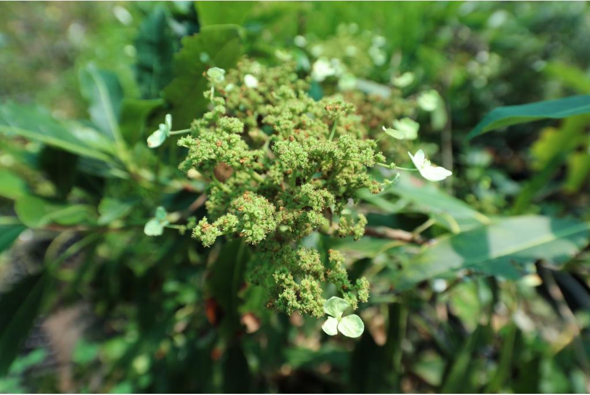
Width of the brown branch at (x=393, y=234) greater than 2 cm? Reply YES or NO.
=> NO
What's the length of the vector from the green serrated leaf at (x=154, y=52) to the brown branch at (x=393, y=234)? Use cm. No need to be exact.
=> 23 cm
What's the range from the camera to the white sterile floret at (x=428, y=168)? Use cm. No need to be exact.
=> 24 cm
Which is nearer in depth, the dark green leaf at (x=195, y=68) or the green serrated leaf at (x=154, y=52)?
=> the dark green leaf
